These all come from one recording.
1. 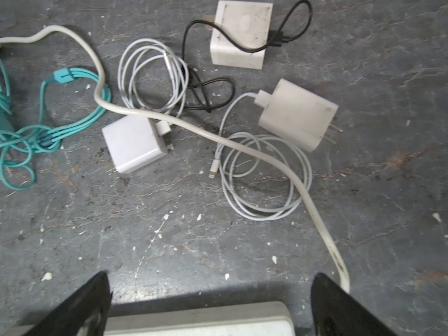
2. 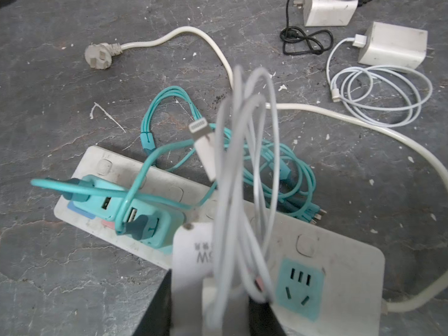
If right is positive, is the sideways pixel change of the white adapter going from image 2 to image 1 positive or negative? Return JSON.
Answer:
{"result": "negative"}
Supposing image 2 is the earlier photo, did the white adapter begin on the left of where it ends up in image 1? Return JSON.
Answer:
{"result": "no"}
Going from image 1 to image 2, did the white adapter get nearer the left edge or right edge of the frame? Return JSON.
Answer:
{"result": "right edge"}
